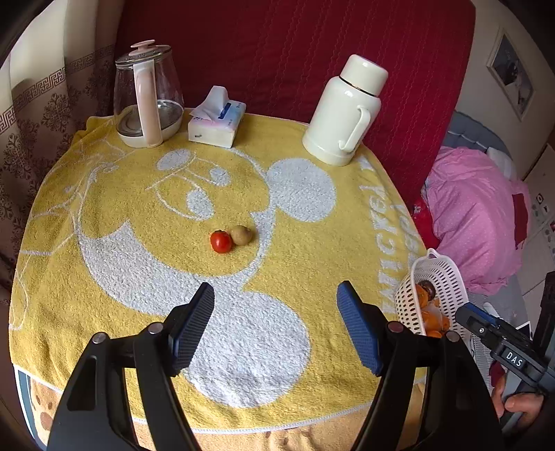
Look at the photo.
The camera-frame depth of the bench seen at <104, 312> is 18.5 centimetres.
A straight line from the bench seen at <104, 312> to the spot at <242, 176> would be 29.8 centimetres long.
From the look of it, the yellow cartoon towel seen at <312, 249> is 31.4 centimetres from the camera.
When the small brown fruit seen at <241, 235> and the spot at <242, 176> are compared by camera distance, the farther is the spot at <242, 176>.
